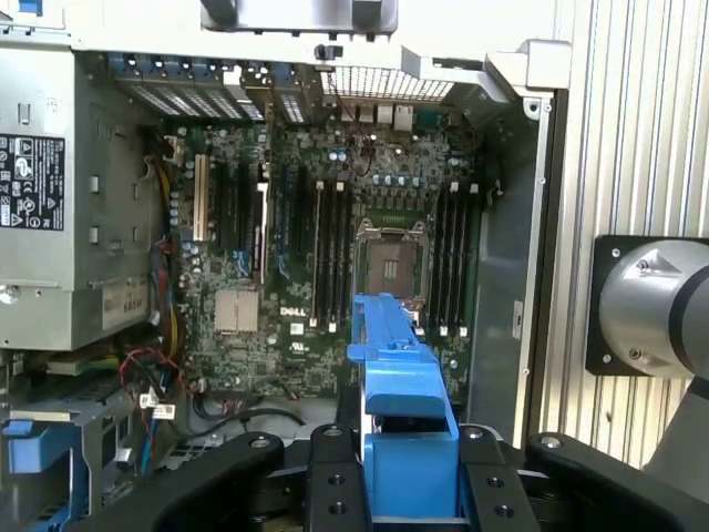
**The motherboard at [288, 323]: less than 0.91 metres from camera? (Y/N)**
Y

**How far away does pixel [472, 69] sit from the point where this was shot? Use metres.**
0.323

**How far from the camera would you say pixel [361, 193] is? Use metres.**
0.459

